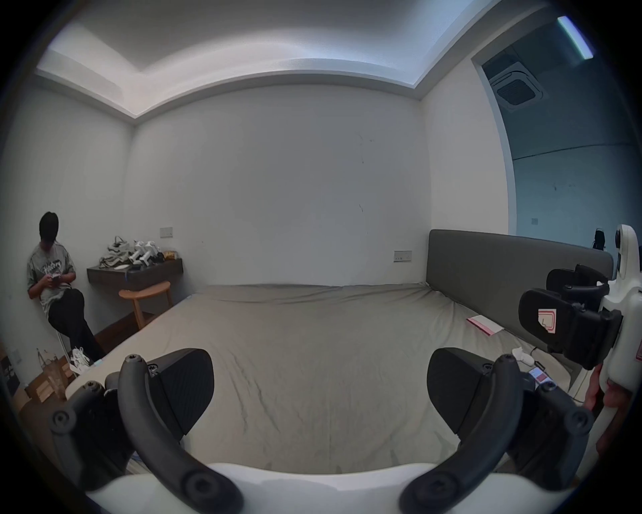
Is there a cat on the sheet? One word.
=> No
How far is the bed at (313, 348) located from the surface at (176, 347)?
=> 0.62 m
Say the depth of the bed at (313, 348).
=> 0.75 m
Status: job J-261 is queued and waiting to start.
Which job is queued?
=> The queued job is J-261.
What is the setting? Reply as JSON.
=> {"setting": "bedroom"}
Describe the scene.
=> A large bed with a wrinkled grey-beige sheet and a grey headboard fills a plain white-walled room. A person in a grey T-shirt and dark trousers leans against the wall on the left, near a small dark wall-mounted table with a wooden stool. Black gripper jaws frame the bottom of the view, and another gripper is visible on the right.
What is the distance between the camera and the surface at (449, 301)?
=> 1.15 m
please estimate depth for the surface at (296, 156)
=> 1.39 m
